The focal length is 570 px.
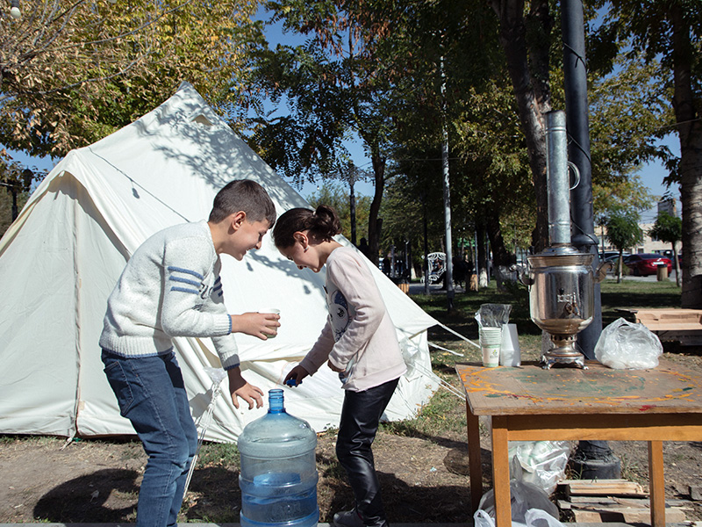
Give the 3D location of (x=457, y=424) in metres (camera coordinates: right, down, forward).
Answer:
(0.92, 1.39, 4.93)

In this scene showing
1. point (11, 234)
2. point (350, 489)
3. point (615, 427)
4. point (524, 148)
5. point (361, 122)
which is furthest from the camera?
point (524, 148)

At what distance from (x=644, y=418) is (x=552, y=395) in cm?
33

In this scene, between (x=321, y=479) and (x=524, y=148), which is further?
(x=524, y=148)

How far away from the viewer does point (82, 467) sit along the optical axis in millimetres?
4088

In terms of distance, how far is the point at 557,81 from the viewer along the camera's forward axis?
15498 millimetres

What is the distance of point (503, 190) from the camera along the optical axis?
59.2ft

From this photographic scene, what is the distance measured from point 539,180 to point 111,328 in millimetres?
4329

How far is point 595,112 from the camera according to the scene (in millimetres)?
17258

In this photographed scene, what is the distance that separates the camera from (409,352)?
17.6ft

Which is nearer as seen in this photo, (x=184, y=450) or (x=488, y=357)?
(x=184, y=450)

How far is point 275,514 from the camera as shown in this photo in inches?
119

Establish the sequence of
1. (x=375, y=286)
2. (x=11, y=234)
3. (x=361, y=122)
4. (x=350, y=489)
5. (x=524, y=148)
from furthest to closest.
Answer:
(x=524, y=148) → (x=361, y=122) → (x=11, y=234) → (x=350, y=489) → (x=375, y=286)

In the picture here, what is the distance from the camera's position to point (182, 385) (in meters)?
2.59

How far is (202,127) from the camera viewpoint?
20.6 ft

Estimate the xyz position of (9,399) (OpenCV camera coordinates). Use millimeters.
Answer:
(-2844, 1128, 4751)

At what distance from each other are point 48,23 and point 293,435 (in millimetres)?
6791

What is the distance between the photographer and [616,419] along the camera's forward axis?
2126 mm

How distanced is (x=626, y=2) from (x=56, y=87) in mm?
9112

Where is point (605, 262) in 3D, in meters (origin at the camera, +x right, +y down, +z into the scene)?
(1.33, -0.01, 2.97)

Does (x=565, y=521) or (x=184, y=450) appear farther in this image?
(x=565, y=521)

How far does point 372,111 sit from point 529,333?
647 centimetres

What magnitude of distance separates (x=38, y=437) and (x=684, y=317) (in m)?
7.67
